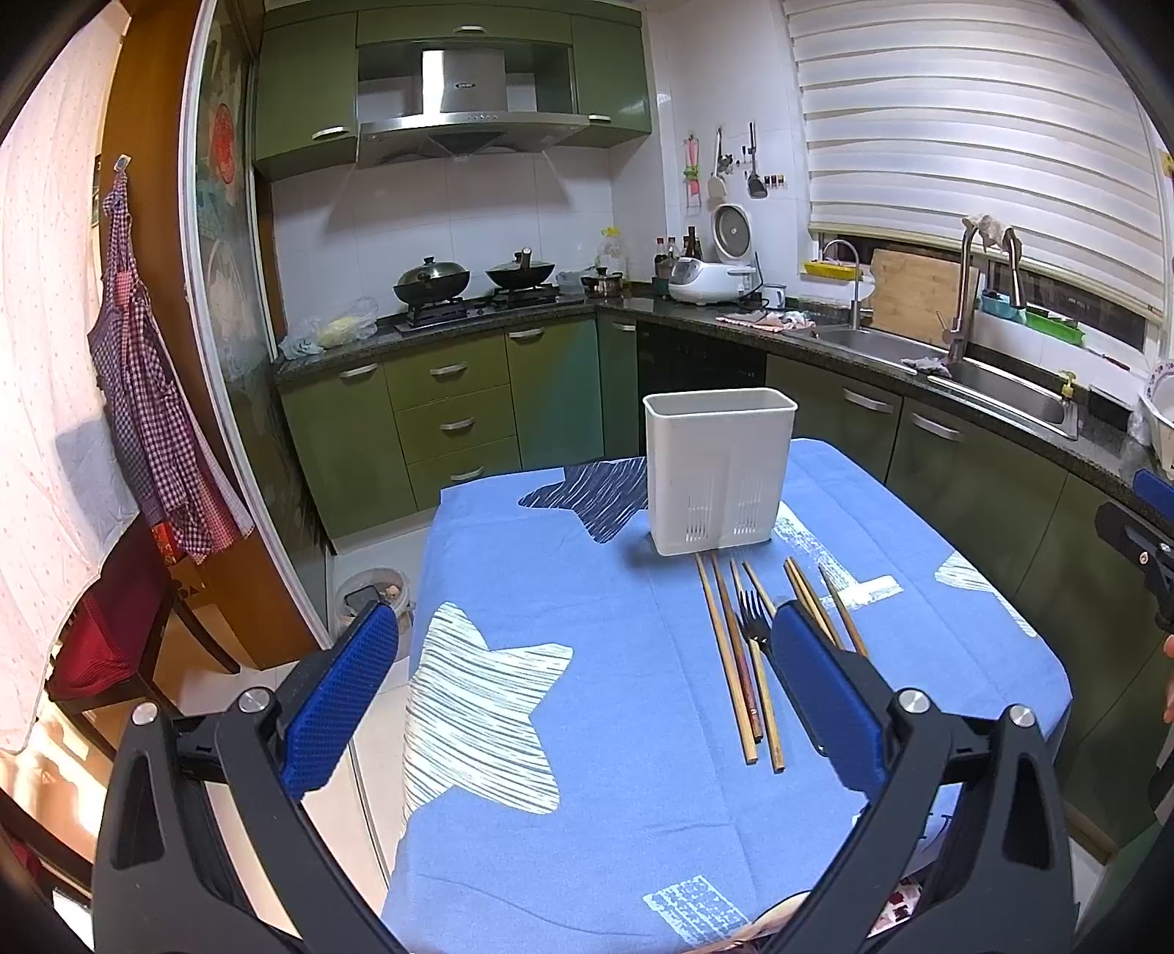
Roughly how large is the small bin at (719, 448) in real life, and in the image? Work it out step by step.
True span ≈ 16.5 cm
Opposite edges: (719, 390), (727, 546)
Apparent span = √((727 − 719)² + (546 − 390)²) = 156 px
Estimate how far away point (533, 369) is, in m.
1.77
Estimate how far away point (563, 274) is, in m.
2.16
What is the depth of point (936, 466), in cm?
72.8
